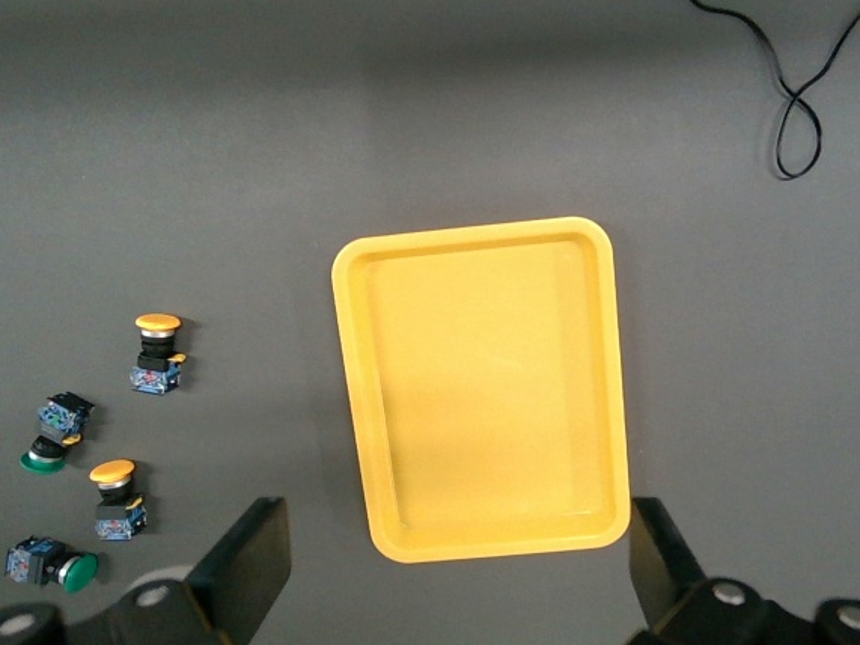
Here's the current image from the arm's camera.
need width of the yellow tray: 26.3 centimeters
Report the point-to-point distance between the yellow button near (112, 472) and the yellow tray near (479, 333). 41.2 centimeters
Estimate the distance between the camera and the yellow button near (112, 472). 60.4 centimeters
